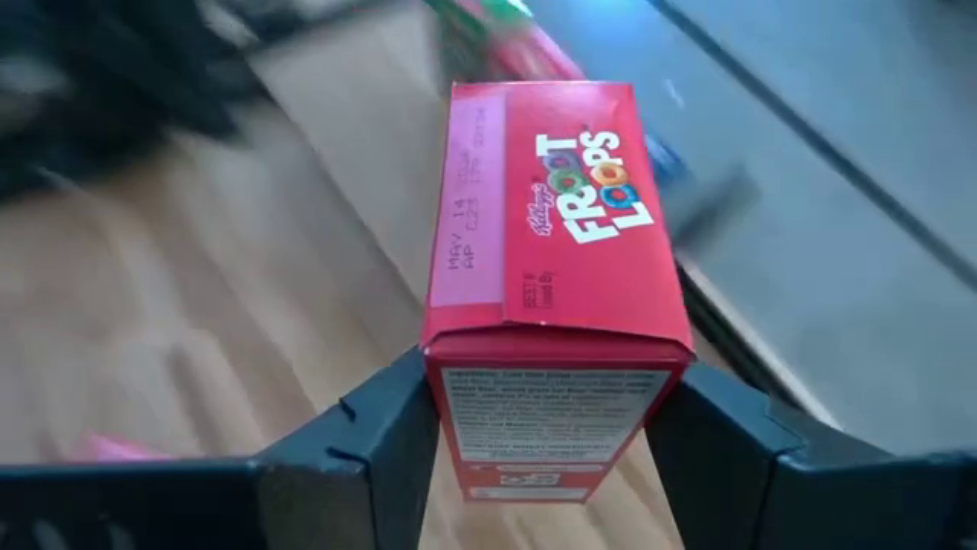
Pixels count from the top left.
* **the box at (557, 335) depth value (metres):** 0.08
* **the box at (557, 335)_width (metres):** 0.04
